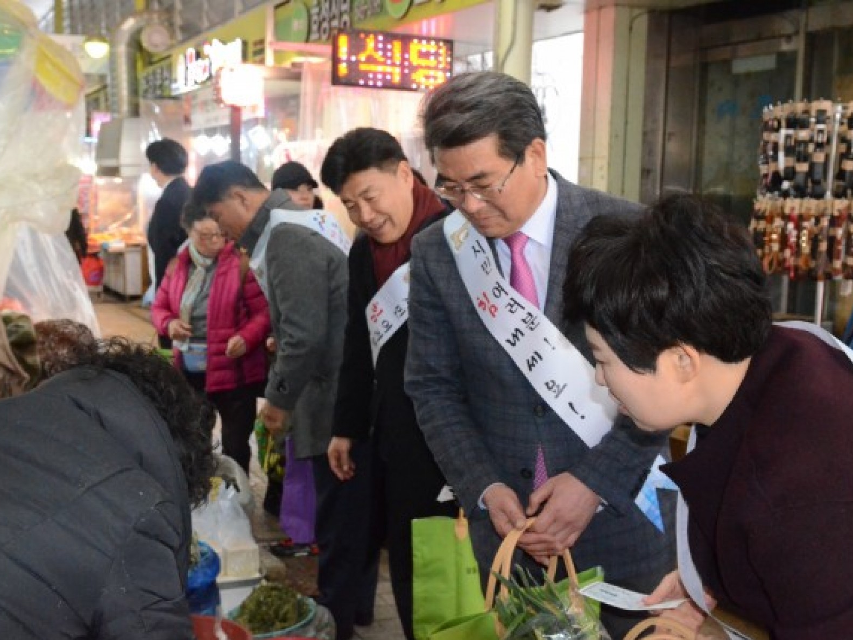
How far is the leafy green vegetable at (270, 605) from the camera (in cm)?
305.7
